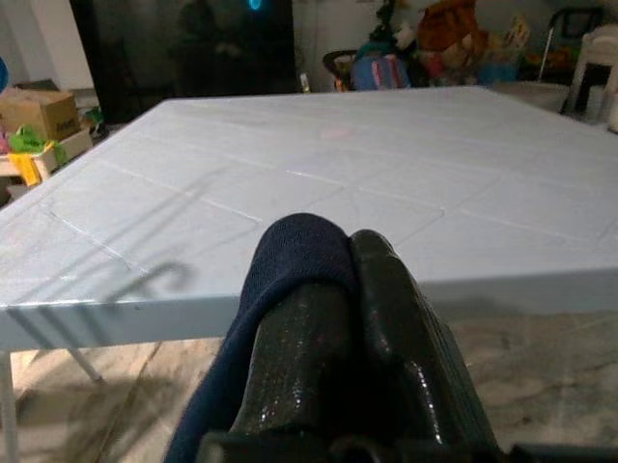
I want to know how far pixel (539,224) is from the camera. 11.6 inches
I want to know how far pixel (75,366) is from the camera. 42.7 inches
I want to know how far pixel (118,136) is from the camera. 23.8 inches
I want to know how far pixel (284,236) is from the camera. 3.2 inches
